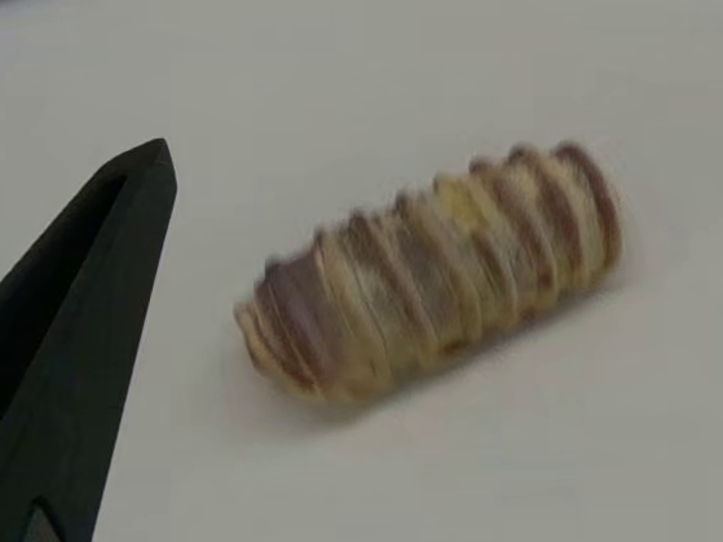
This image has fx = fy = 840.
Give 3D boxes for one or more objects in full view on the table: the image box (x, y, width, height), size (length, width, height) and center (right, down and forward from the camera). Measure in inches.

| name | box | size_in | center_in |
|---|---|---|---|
| brown striped bread roll | [235, 144, 386, 258] | [5.5, 2.0, 1.7] | [1.1, 0.2, 12.2] |

